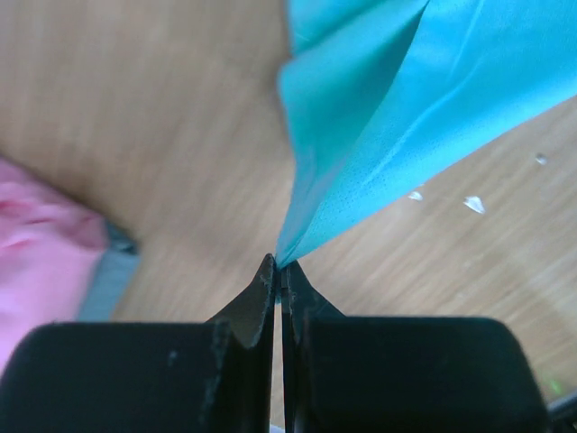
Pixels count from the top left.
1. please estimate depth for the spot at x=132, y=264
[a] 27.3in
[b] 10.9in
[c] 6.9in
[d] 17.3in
b
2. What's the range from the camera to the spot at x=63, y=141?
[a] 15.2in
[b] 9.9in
b
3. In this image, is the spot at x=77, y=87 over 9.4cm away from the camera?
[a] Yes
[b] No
a
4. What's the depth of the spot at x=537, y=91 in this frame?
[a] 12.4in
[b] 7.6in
b
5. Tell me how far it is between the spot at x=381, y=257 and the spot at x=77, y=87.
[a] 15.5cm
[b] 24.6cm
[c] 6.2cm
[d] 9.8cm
b
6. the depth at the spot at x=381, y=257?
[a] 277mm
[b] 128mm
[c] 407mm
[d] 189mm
a
